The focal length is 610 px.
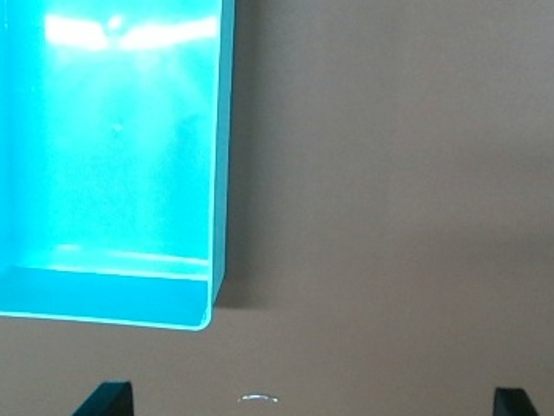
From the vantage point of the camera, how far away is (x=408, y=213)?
60.8 centimetres

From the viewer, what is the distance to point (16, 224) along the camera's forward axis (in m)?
0.654

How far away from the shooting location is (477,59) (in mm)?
570

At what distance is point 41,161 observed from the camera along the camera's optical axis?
64.0 centimetres

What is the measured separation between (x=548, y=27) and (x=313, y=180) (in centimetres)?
27.3

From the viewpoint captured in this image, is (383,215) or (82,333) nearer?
(383,215)

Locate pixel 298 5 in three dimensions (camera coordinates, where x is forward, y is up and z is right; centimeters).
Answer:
(58.2, 19.4, 2.1)

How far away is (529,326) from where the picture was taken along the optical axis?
61.4 centimetres

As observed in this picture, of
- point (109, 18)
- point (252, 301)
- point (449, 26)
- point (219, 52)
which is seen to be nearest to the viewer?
point (219, 52)

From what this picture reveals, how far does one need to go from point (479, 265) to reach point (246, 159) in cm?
26.0

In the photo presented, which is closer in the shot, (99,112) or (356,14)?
(356,14)

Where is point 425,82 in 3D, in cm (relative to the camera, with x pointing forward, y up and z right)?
(58.1, 12.2, 14.6)

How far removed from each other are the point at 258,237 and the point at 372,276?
123 mm

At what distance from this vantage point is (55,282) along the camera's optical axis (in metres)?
0.628

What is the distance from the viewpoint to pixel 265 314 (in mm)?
646

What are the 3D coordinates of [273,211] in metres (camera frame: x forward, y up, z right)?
(0.624, -0.004, -0.002)

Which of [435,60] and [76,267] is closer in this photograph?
[435,60]

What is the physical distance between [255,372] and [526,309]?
29.3cm

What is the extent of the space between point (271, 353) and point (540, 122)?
0.365 meters

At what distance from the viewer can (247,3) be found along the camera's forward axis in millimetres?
588

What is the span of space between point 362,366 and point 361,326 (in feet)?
0.144

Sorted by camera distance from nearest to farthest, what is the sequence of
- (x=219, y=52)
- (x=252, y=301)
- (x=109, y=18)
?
(x=219, y=52)
(x=109, y=18)
(x=252, y=301)

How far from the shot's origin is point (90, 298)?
59.8 cm
